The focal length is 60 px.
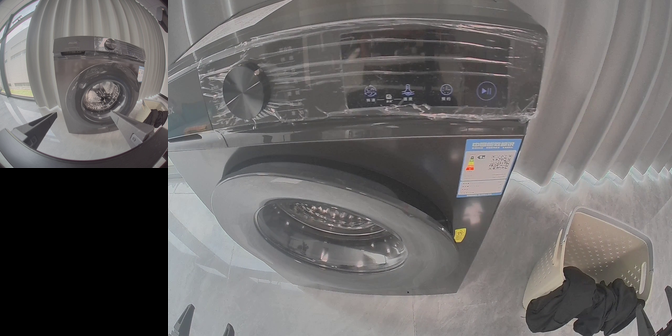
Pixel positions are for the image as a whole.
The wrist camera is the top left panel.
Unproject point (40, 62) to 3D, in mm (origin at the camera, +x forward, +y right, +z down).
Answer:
(588, -559, -285)

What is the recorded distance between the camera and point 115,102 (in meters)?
0.411

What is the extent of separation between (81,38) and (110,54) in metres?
0.165

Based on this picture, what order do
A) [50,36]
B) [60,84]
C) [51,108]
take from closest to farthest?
[60,84], [50,36], [51,108]

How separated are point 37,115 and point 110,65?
1131 mm

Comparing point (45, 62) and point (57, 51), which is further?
point (45, 62)

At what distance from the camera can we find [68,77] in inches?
11.65

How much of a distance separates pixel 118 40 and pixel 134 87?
0.939ft

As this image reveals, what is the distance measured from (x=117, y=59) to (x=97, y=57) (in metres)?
0.111

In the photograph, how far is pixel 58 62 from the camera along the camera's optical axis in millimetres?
270

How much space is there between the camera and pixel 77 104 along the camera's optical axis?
1.045ft

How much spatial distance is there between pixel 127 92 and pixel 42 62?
928 millimetres

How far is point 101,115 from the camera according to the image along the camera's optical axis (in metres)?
0.405

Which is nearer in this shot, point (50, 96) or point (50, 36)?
point (50, 36)

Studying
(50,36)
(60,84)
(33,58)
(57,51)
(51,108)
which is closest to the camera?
(57,51)

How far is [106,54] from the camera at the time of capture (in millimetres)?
251

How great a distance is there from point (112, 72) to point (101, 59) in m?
0.087

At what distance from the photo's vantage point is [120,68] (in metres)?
0.243

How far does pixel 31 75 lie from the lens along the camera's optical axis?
65.1 cm

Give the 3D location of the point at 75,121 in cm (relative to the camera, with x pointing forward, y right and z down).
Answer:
(40.5, -6.7, 30.1)

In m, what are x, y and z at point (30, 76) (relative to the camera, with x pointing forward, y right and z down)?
(0.643, -0.802, -0.106)

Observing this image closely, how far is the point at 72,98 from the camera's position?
11.83 inches

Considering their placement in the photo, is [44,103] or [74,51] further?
[44,103]
